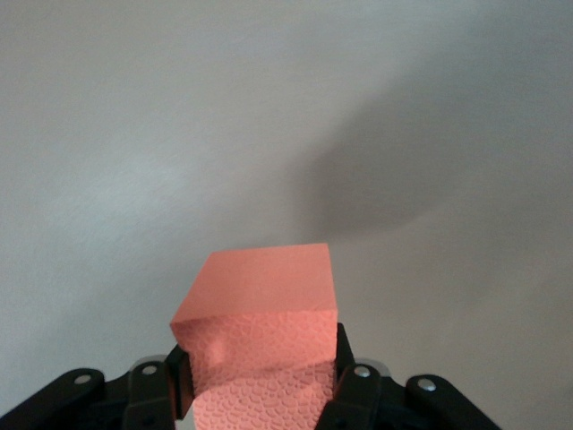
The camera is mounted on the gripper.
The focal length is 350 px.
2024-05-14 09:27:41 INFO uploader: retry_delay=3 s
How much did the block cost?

The photo can't show what the block cost.

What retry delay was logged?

The logged retry delay was 3 s.

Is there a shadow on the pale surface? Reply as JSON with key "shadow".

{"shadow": true}

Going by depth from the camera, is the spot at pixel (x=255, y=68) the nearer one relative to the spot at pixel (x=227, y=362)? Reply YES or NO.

NO

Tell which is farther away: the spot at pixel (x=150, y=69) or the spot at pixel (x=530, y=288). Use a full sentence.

Between the spot at pixel (x=150, y=69) and the spot at pixel (x=530, y=288), the greater distance from the camera belongs to the spot at pixel (x=530, y=288).

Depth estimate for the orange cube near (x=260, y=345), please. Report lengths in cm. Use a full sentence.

The orange cube near (x=260, y=345) appears at a camera distance of 12.2 cm.

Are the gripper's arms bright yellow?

No, the gripper's arms are black.

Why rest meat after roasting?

Resting lets the juices settle, so less liquid runs out when the meat is cut.

